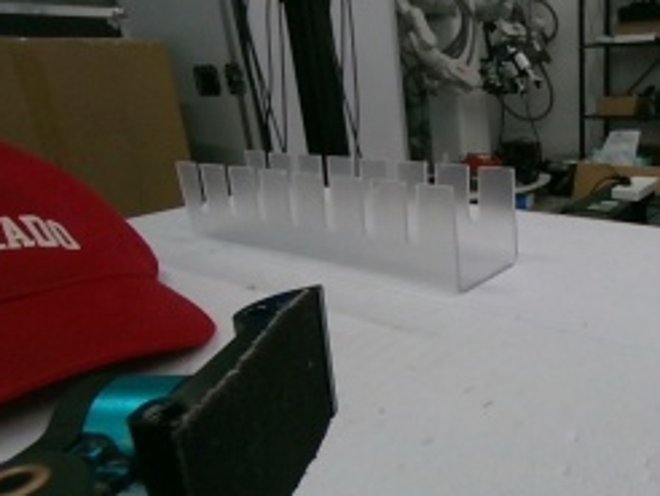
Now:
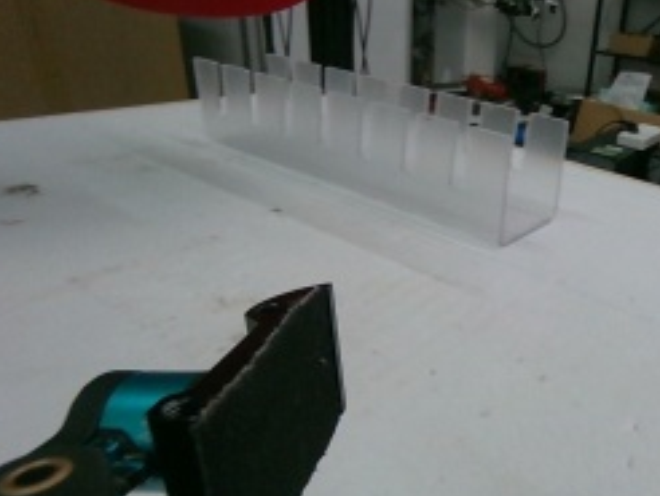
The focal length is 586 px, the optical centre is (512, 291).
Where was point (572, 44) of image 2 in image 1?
[562, 113]
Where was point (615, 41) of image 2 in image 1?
[602, 105]
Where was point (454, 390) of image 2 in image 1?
[400, 423]
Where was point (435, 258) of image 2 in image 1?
[397, 311]
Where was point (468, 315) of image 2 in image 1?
[422, 356]
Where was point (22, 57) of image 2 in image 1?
hidden
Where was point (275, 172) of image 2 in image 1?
[254, 255]
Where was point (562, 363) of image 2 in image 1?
[508, 388]
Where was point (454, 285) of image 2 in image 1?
[412, 332]
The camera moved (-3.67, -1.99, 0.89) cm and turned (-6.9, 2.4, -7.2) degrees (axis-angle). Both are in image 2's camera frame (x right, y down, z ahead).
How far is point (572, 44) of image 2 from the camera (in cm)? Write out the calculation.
Match in image 1: (562, 113)
Lens distortion: small
Corrected for the turn = (562, 113) rotated by (6.9, -2.4, 7.2) degrees = (566, 40)
Shift in x = 566 − 572 = -6 px, too small to triangulate
Estimated depth ≈ 330.5 cm
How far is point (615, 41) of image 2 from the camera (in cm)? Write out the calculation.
Match in image 1: (602, 105)
Lens distortion: small
Corrected for the turn = (602, 105) rotated by (6.9, -2.4, 7.2) degrees = (609, 38)
Shift in x = 609 − 615 = -6 px, too small to triangulate
Estimated depth ≈ 305.4 cm
